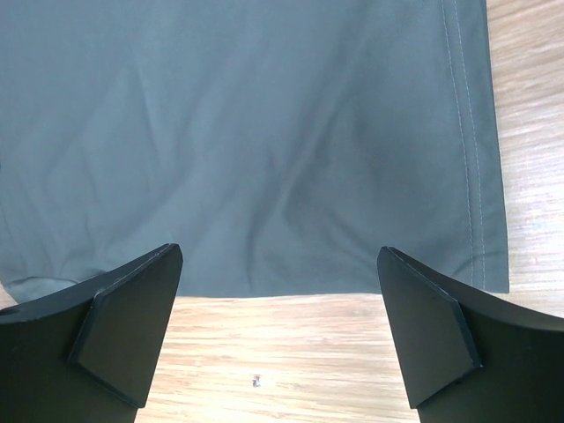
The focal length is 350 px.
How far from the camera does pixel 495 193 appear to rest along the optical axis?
0.659 ft

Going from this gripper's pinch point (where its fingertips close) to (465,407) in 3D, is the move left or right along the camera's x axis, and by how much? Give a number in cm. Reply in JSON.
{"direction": "right", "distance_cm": 4.6}

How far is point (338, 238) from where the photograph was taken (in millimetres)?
246

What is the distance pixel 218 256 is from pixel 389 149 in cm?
16.3

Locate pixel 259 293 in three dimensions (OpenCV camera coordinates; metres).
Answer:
(-0.020, 0.068, 0.283)

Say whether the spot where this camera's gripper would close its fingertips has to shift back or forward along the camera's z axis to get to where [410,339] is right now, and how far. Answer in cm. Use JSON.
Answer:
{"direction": "back", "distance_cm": 3.7}

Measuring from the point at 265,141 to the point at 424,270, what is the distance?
175 millimetres

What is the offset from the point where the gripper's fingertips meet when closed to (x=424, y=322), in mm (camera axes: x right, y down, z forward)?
(44, 15, -48)

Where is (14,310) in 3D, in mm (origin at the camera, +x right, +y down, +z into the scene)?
(-59, 22, 75)

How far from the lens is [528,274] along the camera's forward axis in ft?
0.657

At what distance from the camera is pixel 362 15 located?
0.218 metres

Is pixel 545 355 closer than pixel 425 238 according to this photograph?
Yes

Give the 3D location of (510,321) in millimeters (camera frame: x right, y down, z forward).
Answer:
(46, 22, 69)

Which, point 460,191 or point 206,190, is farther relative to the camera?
point 206,190

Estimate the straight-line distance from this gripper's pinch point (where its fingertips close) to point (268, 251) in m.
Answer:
0.125

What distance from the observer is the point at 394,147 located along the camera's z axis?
0.727ft

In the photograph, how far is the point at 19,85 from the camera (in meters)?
0.377

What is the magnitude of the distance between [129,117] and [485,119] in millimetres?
285

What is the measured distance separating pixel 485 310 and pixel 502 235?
15.1 centimetres

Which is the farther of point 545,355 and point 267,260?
point 267,260

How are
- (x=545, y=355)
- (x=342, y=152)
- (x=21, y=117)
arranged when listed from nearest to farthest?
(x=545, y=355) → (x=342, y=152) → (x=21, y=117)

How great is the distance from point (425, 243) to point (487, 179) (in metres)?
0.053

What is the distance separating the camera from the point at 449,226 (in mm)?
214

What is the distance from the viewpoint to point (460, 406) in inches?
3.25

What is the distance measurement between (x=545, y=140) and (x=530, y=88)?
30mm

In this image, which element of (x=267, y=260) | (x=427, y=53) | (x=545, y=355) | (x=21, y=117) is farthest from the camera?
(x=21, y=117)

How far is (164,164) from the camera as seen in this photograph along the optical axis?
0.305 metres
